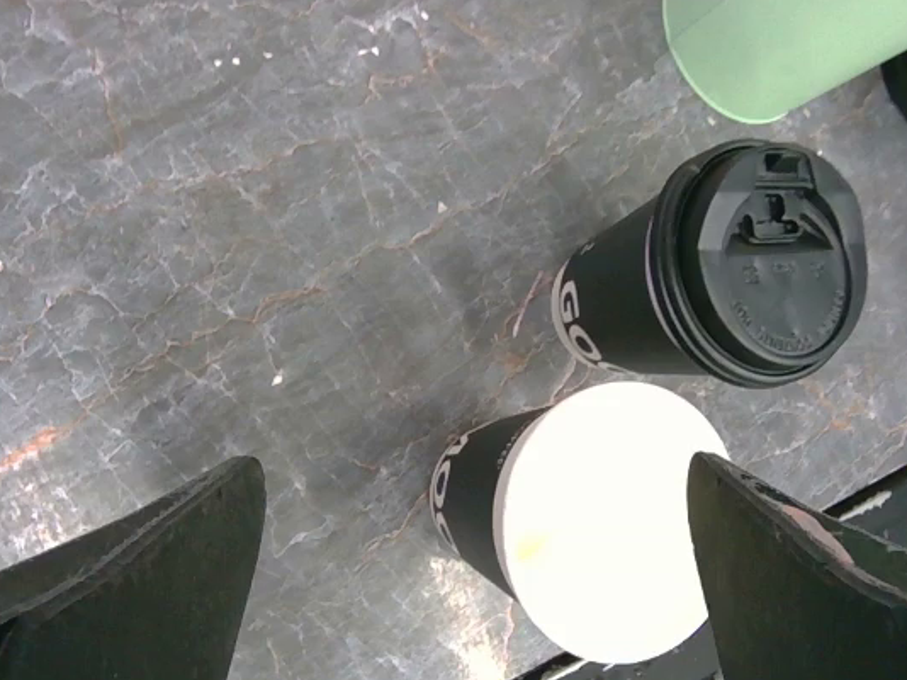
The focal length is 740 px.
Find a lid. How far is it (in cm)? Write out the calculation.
Position in the image: (773, 264)
Endpoints: (773, 145), (773, 374)
Size in the image = 374 - 145 = 229 px
Real size: about 7.8 cm
Distance = focal length * real size / size in the image = 740 * 7.8 / 229 = 25.2 cm
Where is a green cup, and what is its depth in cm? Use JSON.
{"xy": [778, 34], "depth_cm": 34.0}
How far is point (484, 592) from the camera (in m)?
0.329
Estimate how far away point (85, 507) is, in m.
0.270
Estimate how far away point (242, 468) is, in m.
0.136
